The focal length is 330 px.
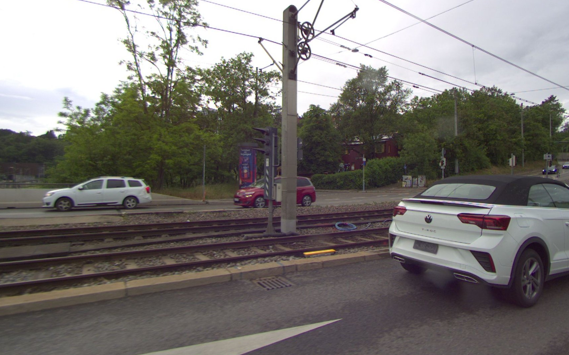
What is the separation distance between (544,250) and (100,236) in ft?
29.4

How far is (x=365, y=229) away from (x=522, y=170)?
2686 inches

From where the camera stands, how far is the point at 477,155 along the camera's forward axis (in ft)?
155

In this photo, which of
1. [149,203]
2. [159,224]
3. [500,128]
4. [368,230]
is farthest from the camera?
[500,128]

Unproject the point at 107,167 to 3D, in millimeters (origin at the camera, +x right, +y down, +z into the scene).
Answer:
(-10617, -584, 19951)

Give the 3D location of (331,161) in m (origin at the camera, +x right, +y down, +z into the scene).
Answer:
(6.59, -2.23, 45.41)

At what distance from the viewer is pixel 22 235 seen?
8.79m

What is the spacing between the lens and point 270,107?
107 ft

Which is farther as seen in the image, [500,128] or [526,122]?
[526,122]

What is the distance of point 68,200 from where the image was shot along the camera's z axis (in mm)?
15002

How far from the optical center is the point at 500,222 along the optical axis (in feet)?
11.6

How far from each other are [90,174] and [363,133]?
37733 millimetres

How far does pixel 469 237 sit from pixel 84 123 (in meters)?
24.5

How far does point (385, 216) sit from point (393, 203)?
0.26 metres

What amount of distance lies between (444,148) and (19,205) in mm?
43834

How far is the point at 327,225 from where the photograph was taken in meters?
10.8

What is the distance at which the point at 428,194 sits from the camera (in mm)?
3493

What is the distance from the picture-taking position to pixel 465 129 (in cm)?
4505

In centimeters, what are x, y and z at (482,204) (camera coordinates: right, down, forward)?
(214, 28, 348)

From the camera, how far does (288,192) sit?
9.66m

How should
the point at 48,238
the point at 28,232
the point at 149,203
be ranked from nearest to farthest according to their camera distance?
the point at 48,238 → the point at 28,232 → the point at 149,203

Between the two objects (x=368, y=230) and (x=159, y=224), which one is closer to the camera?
(x=368, y=230)

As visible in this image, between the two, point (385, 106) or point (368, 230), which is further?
point (385, 106)
